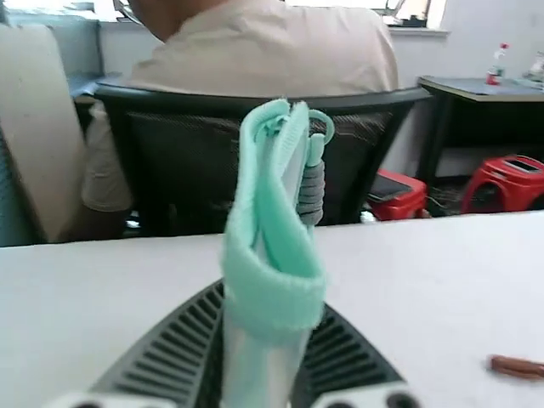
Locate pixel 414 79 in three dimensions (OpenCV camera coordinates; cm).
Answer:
(79.4, -72.7, 215.3)

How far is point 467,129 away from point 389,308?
2.078 m

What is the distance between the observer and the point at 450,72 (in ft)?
7.071

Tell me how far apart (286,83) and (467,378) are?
17.47 inches

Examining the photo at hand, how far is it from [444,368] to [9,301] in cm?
39.1

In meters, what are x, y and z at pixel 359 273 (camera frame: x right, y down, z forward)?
(0.087, 0.064, 0.385)

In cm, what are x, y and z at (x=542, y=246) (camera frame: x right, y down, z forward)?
(29.2, 4.0, 41.5)

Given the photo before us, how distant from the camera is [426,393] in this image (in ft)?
0.882

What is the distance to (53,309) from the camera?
0.356 m

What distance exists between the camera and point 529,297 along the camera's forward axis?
0.348 meters

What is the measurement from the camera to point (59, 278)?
1.303 ft

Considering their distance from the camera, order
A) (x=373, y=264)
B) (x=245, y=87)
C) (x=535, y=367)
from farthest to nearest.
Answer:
(x=245, y=87) → (x=373, y=264) → (x=535, y=367)

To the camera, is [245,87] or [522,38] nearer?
[245,87]

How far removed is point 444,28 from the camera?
2056mm

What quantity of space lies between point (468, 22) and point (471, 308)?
220.9cm

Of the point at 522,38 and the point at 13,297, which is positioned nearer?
the point at 13,297

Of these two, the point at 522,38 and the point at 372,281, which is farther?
the point at 522,38

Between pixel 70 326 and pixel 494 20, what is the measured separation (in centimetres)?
246.2

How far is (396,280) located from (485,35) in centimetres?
224.1

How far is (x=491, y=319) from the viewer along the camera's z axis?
32.8 cm

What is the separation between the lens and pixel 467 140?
84.20 inches

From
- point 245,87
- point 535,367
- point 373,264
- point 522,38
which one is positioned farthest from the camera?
point 522,38

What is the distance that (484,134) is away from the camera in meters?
2.122
